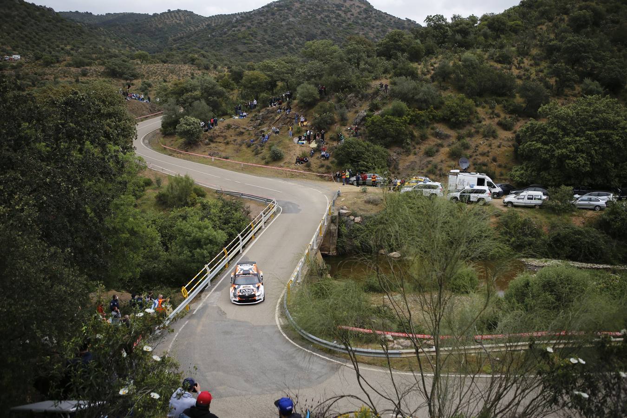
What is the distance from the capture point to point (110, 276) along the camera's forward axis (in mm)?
19078

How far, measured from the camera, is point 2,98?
1452 centimetres

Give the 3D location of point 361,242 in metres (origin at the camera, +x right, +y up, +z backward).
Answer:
(2.10, -1.47, -18.94)

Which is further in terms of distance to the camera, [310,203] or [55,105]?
[310,203]

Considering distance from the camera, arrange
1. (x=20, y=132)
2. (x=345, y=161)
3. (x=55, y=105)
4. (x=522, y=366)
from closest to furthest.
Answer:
(x=522, y=366)
(x=20, y=132)
(x=55, y=105)
(x=345, y=161)

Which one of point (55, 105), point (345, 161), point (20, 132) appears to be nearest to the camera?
point (20, 132)

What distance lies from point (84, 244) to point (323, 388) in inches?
392

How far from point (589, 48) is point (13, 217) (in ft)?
198

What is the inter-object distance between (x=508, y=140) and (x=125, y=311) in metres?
39.7

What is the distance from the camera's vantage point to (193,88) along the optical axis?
5994 cm

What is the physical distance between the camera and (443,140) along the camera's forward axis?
45031 millimetres

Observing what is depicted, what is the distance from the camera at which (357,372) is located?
902 centimetres

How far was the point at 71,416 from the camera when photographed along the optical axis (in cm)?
818

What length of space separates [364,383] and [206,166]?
34942 mm

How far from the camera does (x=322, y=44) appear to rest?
200 feet

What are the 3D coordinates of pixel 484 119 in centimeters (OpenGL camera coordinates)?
(1845, 964, -4684)

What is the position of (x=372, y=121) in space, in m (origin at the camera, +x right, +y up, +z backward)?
(5.95, 8.82, -44.03)

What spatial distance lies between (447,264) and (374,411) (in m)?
3.20

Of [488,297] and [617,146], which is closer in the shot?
[488,297]

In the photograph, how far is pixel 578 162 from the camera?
34.1 meters

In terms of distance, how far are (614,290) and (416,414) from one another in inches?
407

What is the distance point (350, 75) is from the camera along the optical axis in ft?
167
